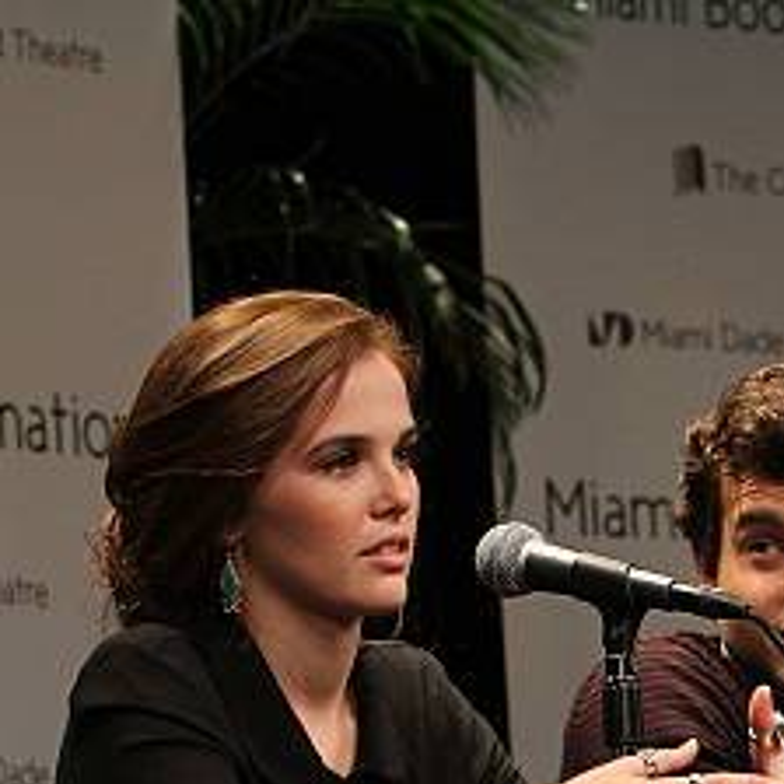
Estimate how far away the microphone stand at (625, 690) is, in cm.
585.2
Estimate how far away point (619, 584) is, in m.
5.848
